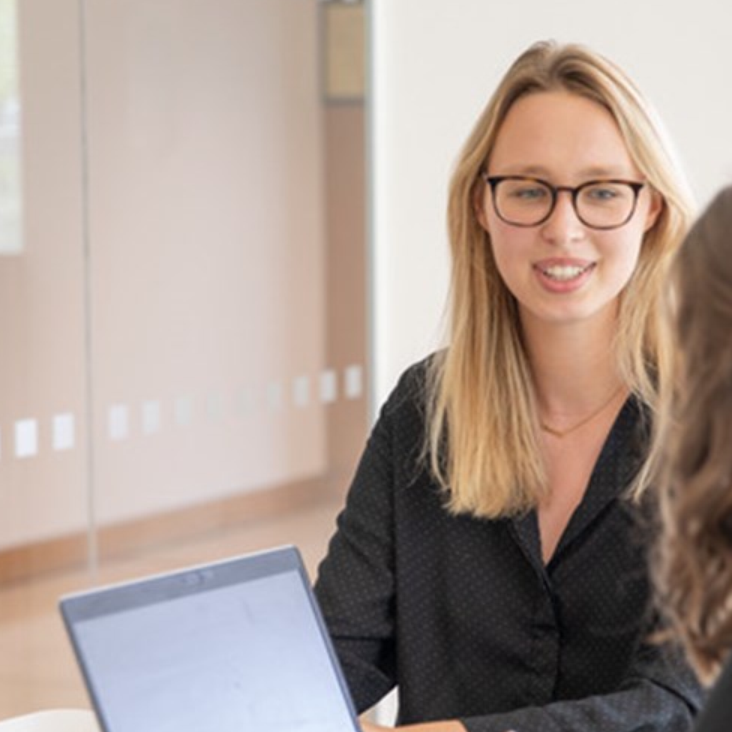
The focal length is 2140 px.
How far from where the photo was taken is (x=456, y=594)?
2.45 metres

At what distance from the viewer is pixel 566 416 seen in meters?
2.52

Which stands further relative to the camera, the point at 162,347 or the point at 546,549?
the point at 162,347

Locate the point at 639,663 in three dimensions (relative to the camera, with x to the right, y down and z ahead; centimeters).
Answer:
(30, 33, 232)

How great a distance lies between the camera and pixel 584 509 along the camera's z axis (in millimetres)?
2407

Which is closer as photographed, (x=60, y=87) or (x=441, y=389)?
(x=441, y=389)

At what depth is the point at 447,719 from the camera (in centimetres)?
246

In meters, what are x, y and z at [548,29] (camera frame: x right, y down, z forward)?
(0.40, -0.74, 4.70)

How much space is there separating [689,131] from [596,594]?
233cm

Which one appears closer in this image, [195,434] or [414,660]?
[414,660]

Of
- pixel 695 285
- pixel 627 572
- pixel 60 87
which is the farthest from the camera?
pixel 60 87

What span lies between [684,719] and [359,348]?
8.95ft

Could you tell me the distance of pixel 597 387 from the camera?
251 cm

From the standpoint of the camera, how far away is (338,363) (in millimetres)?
4871

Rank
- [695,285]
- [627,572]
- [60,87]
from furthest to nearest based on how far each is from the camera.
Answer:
1. [60,87]
2. [627,572]
3. [695,285]

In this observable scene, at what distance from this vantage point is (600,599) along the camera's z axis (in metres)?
2.39

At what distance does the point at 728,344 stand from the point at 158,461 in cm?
305

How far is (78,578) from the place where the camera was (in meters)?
4.31

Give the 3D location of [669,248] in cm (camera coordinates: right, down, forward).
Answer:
(36, -14, 252)

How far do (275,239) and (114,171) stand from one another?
52 centimetres

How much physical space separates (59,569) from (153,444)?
0.34 m

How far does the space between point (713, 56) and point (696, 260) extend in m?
3.09

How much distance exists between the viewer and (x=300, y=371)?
4.77 m
